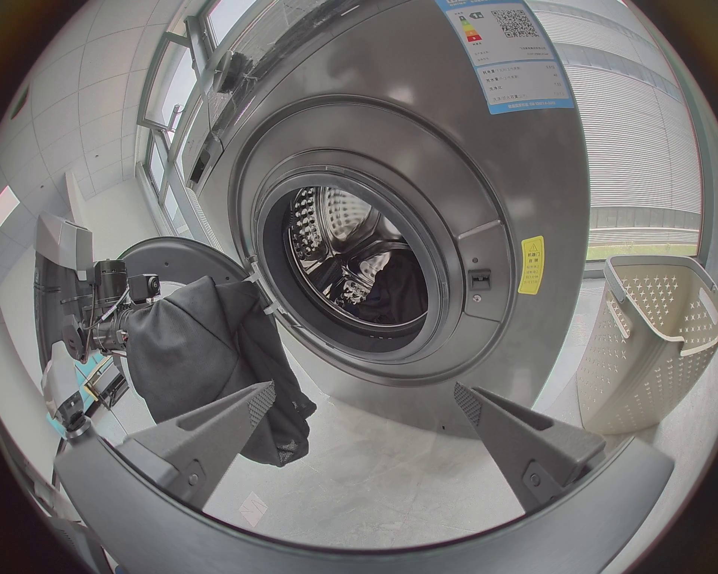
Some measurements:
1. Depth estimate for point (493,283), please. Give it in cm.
16.5
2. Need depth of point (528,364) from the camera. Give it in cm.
18.3
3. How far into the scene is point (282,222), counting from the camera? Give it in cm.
31.2
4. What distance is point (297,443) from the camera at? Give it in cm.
18.6
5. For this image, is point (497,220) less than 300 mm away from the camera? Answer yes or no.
Yes
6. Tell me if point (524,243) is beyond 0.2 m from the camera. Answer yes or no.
No
